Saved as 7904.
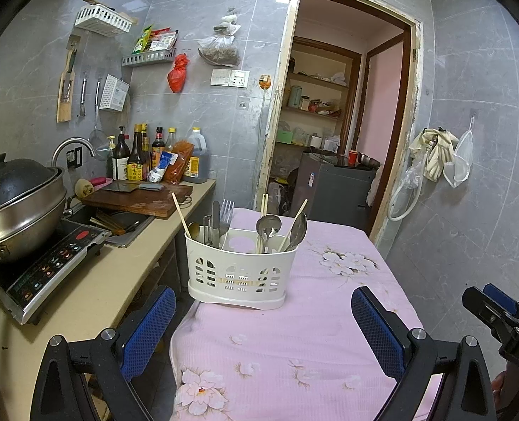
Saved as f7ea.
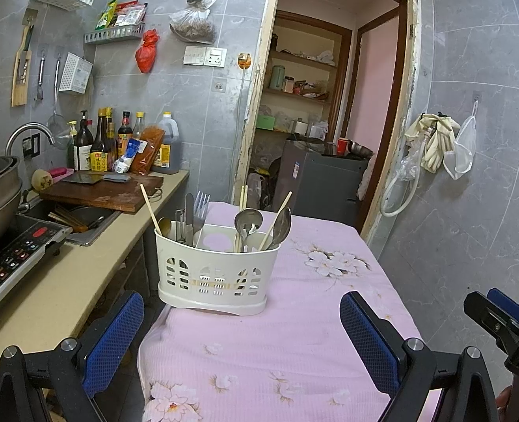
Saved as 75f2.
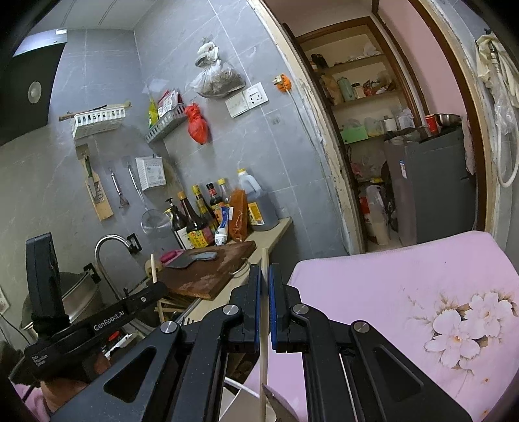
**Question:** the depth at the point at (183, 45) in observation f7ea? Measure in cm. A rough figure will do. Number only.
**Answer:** 80

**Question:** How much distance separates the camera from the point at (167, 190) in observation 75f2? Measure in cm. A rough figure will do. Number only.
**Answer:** 91

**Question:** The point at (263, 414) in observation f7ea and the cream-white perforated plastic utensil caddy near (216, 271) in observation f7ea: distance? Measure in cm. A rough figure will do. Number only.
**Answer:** 21

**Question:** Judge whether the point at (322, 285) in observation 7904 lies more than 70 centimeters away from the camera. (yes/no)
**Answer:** No.

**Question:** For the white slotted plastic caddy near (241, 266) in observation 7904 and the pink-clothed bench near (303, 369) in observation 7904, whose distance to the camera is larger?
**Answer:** white slotted plastic caddy

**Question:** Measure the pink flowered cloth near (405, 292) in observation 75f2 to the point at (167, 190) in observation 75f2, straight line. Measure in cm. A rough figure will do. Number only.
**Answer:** 101

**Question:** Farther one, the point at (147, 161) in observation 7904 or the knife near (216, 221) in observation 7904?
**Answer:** point at (147, 161) in observation 7904

